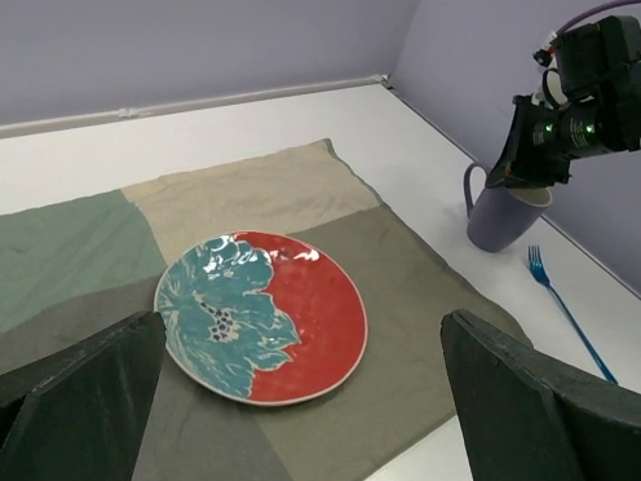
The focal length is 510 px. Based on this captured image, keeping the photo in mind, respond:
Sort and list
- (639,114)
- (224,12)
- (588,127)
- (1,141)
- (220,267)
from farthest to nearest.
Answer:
(224,12) → (1,141) → (220,267) → (588,127) → (639,114)

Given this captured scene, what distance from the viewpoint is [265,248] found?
573mm

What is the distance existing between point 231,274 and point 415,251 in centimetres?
24.7

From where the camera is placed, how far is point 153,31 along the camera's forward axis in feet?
2.197

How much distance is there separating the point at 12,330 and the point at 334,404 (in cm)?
29.2

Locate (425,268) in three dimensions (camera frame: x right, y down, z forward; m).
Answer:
(0.133, 0.035, 0.640)

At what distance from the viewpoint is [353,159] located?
0.777 meters

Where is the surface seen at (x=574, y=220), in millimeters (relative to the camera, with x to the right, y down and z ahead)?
(419, -33, 829)

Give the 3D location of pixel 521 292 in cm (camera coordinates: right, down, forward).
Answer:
(26.5, 6.9, 66.2)

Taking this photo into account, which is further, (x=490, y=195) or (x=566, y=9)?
(x=566, y=9)

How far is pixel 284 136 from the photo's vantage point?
2.524 ft

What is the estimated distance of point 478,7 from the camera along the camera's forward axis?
855 mm

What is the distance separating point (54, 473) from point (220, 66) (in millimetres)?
760

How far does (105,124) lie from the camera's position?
2.244 feet

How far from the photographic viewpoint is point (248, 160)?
2.290ft

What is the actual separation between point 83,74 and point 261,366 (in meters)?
0.449

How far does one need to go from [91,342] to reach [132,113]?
0.670 meters

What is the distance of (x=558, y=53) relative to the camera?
48.7 centimetres

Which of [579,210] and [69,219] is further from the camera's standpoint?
[579,210]

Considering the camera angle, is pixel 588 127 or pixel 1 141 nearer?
pixel 588 127

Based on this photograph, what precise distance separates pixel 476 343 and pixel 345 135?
2.401ft

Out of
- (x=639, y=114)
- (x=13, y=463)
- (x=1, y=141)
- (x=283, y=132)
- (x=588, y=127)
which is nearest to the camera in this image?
(x=13, y=463)

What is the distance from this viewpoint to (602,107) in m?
0.470
